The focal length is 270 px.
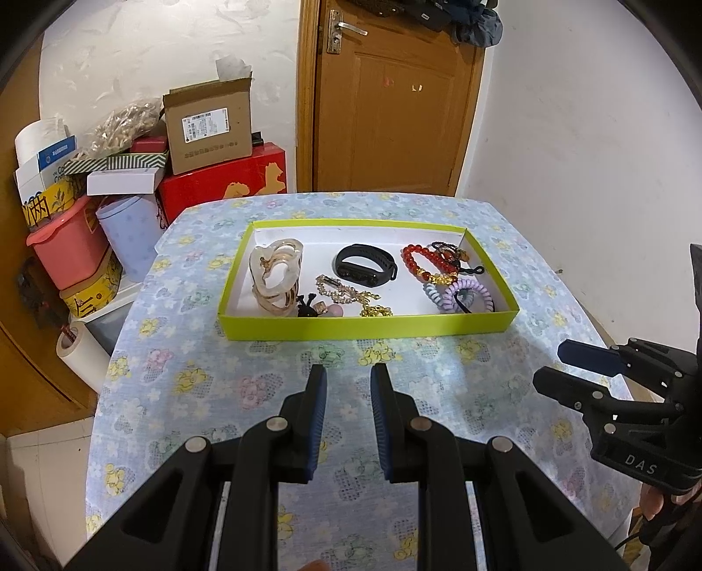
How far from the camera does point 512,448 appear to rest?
0.060 metres

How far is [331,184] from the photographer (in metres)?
1.009

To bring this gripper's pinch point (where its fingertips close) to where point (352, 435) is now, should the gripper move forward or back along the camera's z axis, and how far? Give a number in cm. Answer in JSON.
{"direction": "forward", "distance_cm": 4.3}

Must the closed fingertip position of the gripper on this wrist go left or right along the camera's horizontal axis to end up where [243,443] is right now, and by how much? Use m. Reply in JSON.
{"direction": "left", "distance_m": 0.030}

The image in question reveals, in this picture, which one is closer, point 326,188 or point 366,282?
point 366,282

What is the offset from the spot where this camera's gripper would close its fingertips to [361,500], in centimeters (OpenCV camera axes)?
(0.9, 9.4, 1.0)

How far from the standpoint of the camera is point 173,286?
0.263m

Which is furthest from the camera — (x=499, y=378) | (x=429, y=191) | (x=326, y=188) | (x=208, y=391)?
(x=429, y=191)

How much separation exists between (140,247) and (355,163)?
0.835 metres

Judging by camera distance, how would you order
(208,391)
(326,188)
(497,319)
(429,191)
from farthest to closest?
(429,191) → (326,188) → (497,319) → (208,391)

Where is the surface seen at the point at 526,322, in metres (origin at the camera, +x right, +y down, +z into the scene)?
(0.205, 0.023, 0.260)

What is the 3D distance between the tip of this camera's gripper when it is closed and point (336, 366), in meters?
0.084

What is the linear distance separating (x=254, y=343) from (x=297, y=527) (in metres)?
0.153

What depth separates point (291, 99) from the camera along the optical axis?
0.722 meters

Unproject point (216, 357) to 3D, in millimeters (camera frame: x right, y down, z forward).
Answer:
(-111, 47, 208)

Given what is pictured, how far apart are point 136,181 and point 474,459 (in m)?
0.759

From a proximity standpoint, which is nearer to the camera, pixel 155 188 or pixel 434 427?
pixel 434 427

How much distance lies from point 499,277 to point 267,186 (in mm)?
733

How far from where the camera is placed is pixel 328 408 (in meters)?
0.188

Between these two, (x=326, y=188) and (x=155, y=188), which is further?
(x=326, y=188)

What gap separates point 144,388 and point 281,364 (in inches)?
5.06

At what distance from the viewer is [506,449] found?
6.0 cm

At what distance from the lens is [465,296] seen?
0.268 meters

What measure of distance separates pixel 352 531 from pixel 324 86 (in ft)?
3.441

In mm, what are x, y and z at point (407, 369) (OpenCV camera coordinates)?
(50, 56, 214)

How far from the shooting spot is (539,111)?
759mm

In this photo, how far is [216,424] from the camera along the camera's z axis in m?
0.168
